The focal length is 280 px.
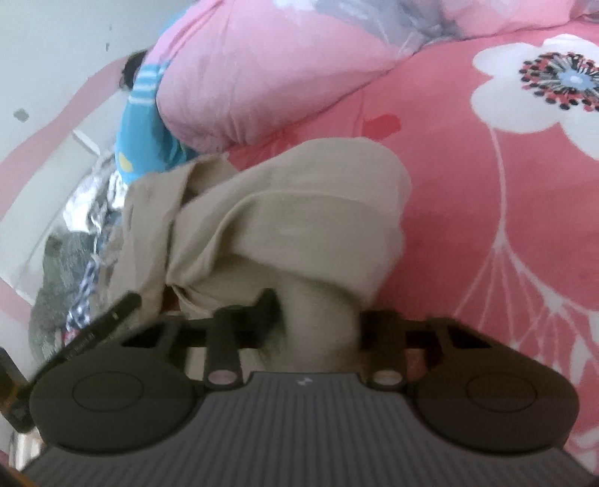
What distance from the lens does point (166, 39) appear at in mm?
370

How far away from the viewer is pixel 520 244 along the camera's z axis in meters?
0.12

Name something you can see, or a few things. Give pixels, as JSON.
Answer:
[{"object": "beige trousers", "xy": [300, 225]}]

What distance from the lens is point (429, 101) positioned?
0.816 feet

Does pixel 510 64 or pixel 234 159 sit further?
pixel 234 159

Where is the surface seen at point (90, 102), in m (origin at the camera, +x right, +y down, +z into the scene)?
(-0.956, -0.579, 0.875)

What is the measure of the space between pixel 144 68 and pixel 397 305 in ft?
1.83

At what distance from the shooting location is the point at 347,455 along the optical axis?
0.114 ft

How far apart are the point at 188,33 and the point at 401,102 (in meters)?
0.37

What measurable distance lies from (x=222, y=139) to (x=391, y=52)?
0.33 meters

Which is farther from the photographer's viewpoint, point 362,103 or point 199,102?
point 199,102

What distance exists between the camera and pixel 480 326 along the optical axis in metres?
0.11

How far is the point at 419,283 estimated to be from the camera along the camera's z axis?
144 mm

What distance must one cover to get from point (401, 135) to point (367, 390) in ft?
0.79

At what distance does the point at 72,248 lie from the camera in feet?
2.04

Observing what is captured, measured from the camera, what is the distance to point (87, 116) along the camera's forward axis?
33.93 inches

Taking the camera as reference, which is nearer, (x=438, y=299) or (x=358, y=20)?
(x=438, y=299)

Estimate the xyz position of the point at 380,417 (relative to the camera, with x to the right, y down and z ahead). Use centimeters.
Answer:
(1.5, 3.5, 4.3)
